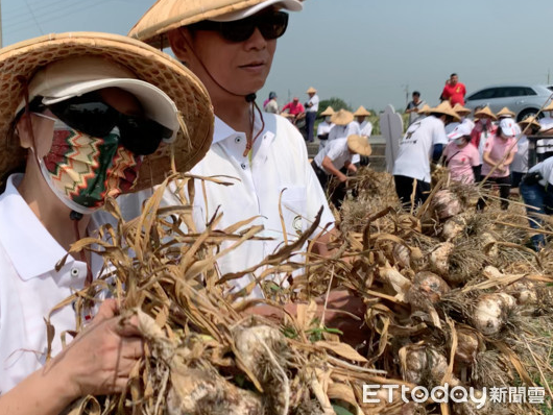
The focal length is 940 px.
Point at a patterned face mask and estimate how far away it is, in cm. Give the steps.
Position in the image: (88, 168)
Edge pixels: (39, 159), (137, 177)
Size in the image = √((137 − 39)² + (177 − 159)²) = 100 px
True size ≈ 13.5 cm
Distance from the camera = focal length × true size / size in the image = 940 × 13.5 / 100 = 126.9 cm
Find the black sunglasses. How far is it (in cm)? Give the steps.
Position in the image: (106, 121)
Edge pixels: (33, 99), (170, 137)
Size in the image = √((170 − 33)² + (137 − 99)²) = 142 px
True size ≈ 19.1 cm
Distance from the camera = focal length × true size / size in the image = 940 × 19.1 / 142 = 126.4 cm
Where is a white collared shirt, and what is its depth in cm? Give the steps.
Position in the image: (254, 191)
Edge pixels: (126, 218), (310, 166)
Size in the image = √((310 − 126)² + (218 − 166)²) = 191 px
True size ≈ 34.3 cm
Distance from the camera = focal length × true size / size in the image = 940 × 34.3 / 191 = 168.8 cm
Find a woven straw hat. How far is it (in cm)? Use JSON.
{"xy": [30, 55], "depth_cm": 125.3}
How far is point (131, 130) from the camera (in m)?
1.296
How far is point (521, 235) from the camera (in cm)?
141.0
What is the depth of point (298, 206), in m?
1.727
